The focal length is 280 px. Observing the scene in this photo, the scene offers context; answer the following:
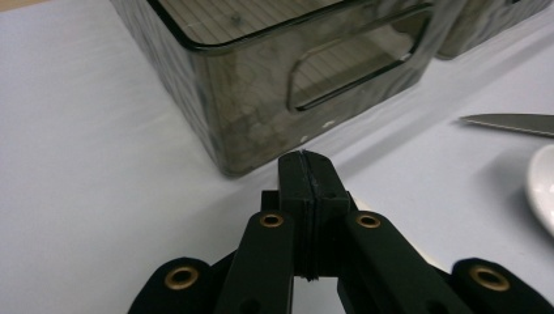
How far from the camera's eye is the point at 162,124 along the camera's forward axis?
168 mm

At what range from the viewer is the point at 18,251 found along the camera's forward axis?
0.127 m

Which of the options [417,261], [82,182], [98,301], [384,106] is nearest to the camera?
[417,261]

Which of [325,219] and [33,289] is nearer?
[325,219]

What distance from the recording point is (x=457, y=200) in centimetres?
14.5

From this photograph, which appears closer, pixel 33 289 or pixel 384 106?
pixel 33 289

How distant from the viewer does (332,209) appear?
0.076 meters

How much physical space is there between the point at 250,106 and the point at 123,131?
9.6 cm

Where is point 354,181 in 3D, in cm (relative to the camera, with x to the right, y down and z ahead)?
(4.1, 1.3, 15.0)

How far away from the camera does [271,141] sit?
0.138m

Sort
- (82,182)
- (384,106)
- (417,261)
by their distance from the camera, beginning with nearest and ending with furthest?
(417,261) → (82,182) → (384,106)

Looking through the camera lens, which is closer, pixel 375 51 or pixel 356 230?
pixel 356 230

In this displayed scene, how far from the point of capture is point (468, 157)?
0.523ft

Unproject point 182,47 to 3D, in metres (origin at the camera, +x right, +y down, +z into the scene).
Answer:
(-0.029, -0.034, 0.087)

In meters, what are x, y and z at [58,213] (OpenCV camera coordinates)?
(-0.106, 0.027, 0.137)

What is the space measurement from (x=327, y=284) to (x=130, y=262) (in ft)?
0.284

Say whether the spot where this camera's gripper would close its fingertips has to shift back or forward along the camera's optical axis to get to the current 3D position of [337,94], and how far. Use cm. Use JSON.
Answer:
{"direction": "forward", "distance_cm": 2.7}

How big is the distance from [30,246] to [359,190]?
6.22 inches

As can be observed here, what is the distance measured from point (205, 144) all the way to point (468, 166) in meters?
0.144

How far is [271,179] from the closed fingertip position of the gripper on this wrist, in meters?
0.038

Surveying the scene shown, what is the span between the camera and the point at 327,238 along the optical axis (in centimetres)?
7.8

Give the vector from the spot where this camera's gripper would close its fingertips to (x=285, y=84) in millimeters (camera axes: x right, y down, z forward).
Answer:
(-6, -36, -1)

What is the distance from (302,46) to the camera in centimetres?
10.2

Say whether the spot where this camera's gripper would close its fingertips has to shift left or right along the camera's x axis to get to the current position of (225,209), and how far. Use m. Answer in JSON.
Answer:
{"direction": "left", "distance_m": 0.035}

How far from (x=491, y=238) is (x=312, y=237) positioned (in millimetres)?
110

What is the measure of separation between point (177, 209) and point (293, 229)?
0.298 ft

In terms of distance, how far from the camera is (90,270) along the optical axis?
123 mm
